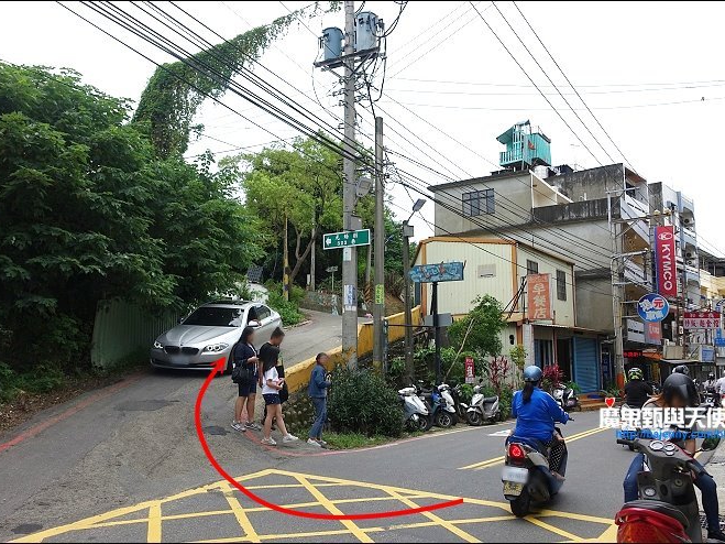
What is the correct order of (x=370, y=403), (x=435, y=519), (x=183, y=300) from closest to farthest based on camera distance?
(x=435, y=519), (x=370, y=403), (x=183, y=300)

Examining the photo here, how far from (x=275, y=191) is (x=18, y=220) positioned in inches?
867

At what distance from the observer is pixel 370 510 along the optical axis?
6723 millimetres

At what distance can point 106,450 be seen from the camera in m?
8.98

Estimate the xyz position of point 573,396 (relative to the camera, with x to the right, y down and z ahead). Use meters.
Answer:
(7.86, 4.64, 22.19)

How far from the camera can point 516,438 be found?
6752 mm

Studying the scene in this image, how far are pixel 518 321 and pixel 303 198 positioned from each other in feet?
48.4

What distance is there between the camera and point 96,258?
11.2m

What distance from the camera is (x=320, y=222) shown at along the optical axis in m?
34.5

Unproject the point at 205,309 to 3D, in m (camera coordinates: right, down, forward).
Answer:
(-3.93, 0.95, 15.17)

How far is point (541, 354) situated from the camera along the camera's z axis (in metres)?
26.4

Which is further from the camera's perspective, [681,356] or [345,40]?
[681,356]

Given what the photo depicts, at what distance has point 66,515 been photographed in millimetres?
6542

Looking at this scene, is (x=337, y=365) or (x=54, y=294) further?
(x=337, y=365)

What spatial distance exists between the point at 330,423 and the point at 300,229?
2406cm

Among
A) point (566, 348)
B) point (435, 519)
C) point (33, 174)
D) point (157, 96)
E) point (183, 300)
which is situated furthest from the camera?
point (566, 348)

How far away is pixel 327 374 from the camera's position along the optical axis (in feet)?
40.5

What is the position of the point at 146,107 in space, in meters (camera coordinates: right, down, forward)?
(-8.03, -6.13, 22.63)

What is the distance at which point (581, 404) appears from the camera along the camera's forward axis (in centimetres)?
2580

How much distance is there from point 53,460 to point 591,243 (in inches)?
1191

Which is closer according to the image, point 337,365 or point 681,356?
point 337,365

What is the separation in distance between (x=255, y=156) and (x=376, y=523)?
30995 millimetres

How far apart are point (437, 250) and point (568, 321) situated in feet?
26.9
